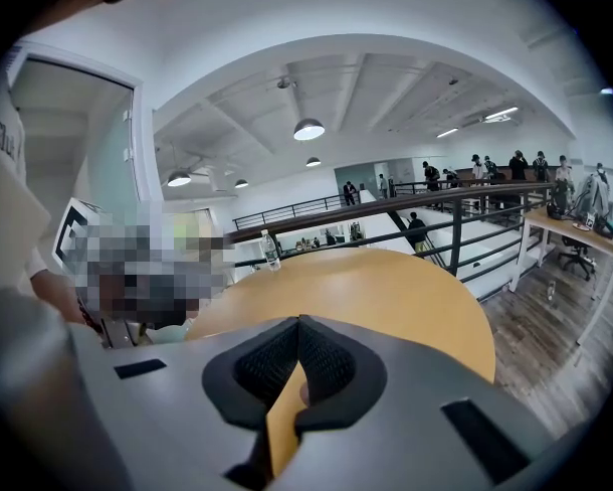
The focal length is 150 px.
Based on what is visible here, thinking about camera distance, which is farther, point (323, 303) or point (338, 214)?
point (338, 214)

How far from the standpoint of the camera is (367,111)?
377.7 centimetres

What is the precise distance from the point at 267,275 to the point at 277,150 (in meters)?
6.265

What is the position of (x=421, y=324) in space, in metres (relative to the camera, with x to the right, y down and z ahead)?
(0.295, 0.204, 0.314)

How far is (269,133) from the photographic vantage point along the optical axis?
407.1 cm

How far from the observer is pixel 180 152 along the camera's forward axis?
294.3 centimetres

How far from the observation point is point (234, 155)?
4.654 m

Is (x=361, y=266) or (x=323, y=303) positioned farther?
(x=361, y=266)

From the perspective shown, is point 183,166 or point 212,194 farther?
point 212,194

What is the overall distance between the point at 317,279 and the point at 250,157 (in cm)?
635.6

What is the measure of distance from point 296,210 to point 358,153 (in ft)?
11.584

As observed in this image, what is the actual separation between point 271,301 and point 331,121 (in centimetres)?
588.2

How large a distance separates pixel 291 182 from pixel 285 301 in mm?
6203

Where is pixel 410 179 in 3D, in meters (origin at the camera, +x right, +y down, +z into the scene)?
(4.527, -2.816, 5.544)

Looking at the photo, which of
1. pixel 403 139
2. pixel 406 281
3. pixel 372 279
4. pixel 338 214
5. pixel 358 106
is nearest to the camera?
pixel 406 281

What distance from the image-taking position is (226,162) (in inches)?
179.17

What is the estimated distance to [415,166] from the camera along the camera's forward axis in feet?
17.479

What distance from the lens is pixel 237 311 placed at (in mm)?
540

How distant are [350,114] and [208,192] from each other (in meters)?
5.703

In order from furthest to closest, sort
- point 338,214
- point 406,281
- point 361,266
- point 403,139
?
point 403,139 → point 338,214 → point 361,266 → point 406,281

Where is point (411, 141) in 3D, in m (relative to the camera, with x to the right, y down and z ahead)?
(4.526, -4.397, 4.961)

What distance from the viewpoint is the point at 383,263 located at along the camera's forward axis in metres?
0.644

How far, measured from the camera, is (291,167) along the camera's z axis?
580.1cm
